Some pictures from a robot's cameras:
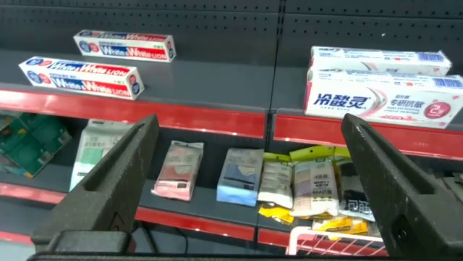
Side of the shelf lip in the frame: right.
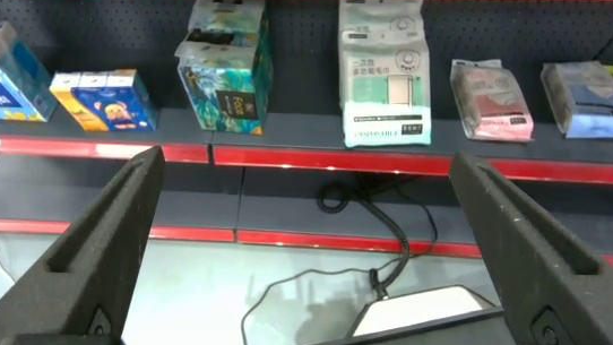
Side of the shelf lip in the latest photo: right.
